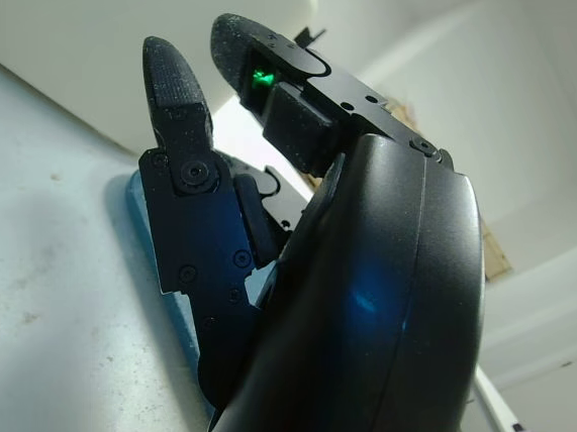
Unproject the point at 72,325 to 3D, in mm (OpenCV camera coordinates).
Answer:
(-104, 53, 139)

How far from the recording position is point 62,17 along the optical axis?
0.179 meters

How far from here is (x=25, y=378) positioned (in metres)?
0.114

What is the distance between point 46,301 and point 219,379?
0.117 meters

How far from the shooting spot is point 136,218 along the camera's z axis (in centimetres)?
20.8

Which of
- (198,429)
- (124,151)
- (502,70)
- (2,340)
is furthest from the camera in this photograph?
(502,70)

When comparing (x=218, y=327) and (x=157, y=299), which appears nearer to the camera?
(x=218, y=327)

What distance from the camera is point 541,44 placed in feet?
9.144

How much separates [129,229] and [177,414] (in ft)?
0.382

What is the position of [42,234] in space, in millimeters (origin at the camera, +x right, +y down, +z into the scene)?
(-130, 10, 151)

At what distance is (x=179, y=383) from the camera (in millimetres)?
173

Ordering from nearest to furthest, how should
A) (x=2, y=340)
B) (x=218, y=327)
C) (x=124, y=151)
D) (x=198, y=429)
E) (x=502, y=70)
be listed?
1. (x=218, y=327)
2. (x=2, y=340)
3. (x=198, y=429)
4. (x=124, y=151)
5. (x=502, y=70)

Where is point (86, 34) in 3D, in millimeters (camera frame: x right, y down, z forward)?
(-136, -122, 188)

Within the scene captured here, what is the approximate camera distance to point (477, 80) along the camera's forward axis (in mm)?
2985

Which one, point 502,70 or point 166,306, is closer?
point 166,306

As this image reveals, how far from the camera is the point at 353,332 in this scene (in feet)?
0.175

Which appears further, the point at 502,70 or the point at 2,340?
the point at 502,70

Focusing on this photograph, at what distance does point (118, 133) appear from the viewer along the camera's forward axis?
235 millimetres

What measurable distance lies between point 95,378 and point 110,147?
0.171 m

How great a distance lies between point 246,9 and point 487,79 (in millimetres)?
3553

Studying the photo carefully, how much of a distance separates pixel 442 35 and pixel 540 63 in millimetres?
885

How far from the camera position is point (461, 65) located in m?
3.004
